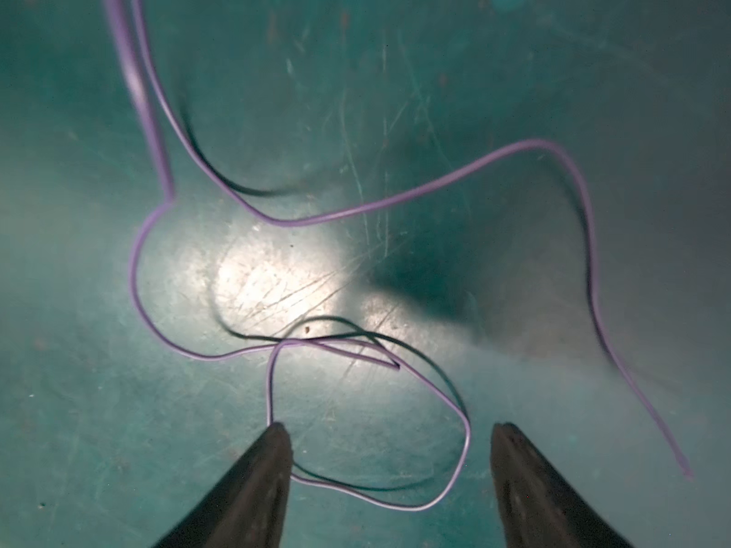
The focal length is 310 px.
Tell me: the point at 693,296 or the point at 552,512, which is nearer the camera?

The point at 552,512

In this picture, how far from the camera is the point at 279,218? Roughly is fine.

About 112 mm

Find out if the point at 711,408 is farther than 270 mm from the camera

Nope

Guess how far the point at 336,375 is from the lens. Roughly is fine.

About 131 mm

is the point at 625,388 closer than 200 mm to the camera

Yep

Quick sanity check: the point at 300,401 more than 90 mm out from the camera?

Yep

